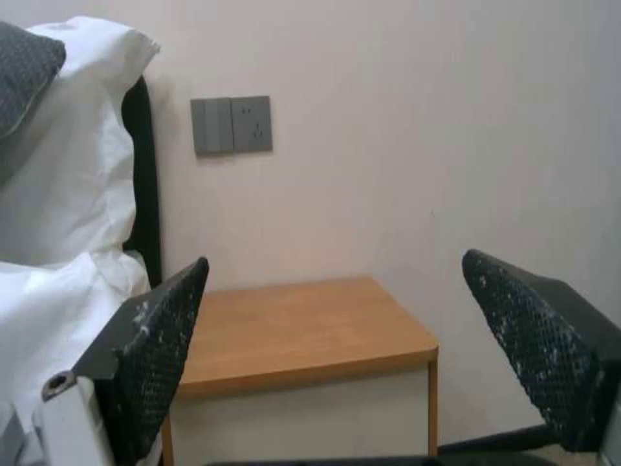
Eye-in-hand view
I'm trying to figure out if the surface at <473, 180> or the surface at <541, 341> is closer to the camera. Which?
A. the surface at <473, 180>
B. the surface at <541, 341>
B
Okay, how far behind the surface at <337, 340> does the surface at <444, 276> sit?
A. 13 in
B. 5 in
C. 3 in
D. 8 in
A
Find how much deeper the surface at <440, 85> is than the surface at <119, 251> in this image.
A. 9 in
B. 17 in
A
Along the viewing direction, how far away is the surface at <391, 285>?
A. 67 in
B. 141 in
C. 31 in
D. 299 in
C
